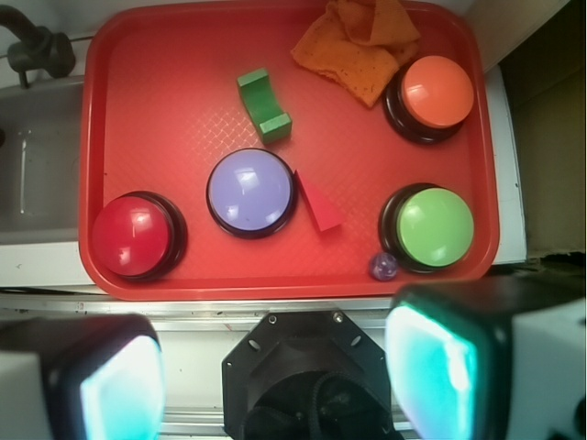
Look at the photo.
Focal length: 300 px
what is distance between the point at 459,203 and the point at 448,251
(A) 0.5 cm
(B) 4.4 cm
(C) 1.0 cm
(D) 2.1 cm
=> (B) 4.4 cm
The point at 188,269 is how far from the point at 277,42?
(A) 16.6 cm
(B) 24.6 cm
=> (B) 24.6 cm
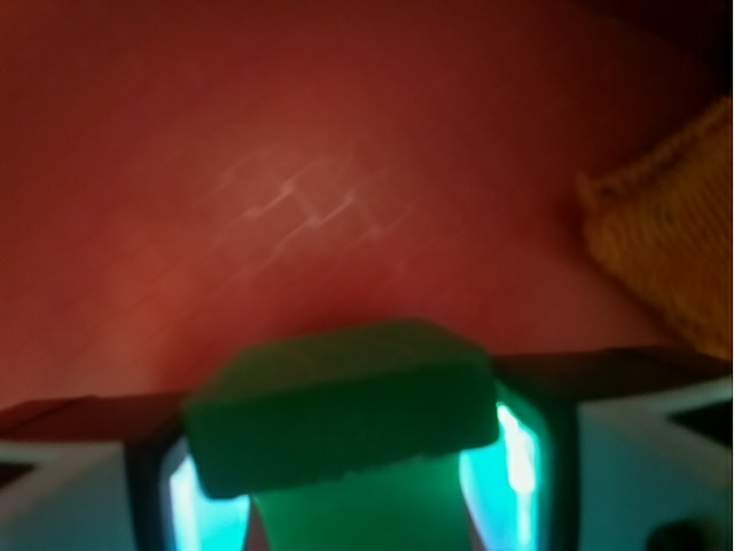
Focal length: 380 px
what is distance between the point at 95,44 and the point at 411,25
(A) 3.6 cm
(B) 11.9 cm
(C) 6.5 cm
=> (C) 6.5 cm
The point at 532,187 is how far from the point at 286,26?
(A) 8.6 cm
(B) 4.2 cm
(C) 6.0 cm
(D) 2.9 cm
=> (C) 6.0 cm
